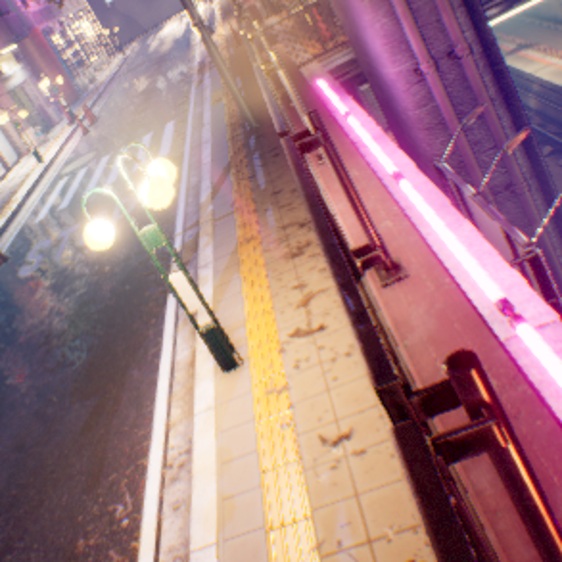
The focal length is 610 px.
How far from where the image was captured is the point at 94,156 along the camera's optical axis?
717 inches

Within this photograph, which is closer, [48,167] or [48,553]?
[48,553]

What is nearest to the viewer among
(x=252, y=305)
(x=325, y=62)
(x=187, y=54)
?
(x=252, y=305)

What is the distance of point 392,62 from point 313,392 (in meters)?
6.36

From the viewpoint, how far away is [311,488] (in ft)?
15.7

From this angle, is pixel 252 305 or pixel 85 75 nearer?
pixel 252 305

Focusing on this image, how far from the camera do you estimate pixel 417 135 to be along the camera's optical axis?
10.7 metres

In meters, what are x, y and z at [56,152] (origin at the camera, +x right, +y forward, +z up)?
(-8.24, 21.02, 4.67)

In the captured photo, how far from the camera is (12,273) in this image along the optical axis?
40.9 feet

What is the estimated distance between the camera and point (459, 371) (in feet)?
5.71

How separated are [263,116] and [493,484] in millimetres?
10525

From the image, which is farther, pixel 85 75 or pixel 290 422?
pixel 85 75

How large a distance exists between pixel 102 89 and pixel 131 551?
28.9m

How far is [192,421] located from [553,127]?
1998 cm

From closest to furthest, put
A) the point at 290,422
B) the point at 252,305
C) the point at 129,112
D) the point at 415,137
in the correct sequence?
the point at 290,422 → the point at 252,305 → the point at 415,137 → the point at 129,112

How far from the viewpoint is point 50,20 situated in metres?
32.0

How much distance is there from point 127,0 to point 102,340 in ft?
167

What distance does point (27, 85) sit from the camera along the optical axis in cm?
2588

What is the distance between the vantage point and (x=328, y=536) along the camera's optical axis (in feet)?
14.6

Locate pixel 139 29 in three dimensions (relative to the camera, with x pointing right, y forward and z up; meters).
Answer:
(-12.89, 51.95, 22.99)

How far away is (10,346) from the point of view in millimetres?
9506

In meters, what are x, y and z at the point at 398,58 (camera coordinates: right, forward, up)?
(1.81, 9.83, 3.57)

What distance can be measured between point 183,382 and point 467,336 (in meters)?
3.71
